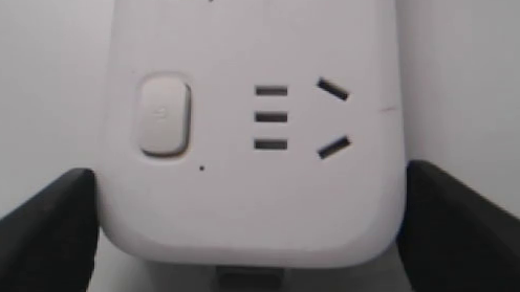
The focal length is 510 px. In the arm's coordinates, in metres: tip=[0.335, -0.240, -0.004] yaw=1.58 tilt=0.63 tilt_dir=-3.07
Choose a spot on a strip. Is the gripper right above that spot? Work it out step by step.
Strip: pixel (256, 68)
Spot straight below the gripper: (250, 223)
Gap right in the picture: about 0.001 m
Gap up in the picture: about 0.034 m
Picture right, in the arm's axes = (cos(yaw), sin(yaw)) = (cos(1.58), sin(1.58)) = (-0.009, 1.000)
Picture up, in the arm's axes = (-sin(yaw), cos(yaw)) = (-1.000, -0.009)
Move = gap right * picture right + gap up * picture up = 0.001 * (-0.009, 1.000) + 0.034 * (-1.000, -0.009) = (-0.034, 0.001) m
Target = tip + move = (0.335, -0.240) + (-0.034, 0.001) = (0.301, -0.239) m
Distance to move = sqrt((-0.034)^2 + 0.001^2) = 0.034 m
Lined up (within 0.02 m)? 0.034 >= 0.02, so no
